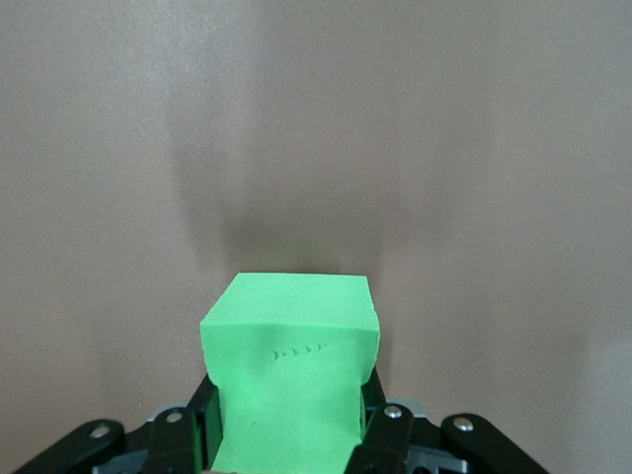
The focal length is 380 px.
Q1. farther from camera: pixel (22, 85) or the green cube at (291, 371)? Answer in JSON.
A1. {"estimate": "pixel (22, 85)"}

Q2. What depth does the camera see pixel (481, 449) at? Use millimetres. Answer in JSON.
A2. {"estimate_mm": 95}

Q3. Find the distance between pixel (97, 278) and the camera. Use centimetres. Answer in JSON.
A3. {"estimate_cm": 18.0}

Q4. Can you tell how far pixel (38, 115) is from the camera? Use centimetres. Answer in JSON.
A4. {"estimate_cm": 16.3}

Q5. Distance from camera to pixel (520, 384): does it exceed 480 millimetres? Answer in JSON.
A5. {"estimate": false}

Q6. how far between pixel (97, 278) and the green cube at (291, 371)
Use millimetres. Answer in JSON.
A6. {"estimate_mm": 111}

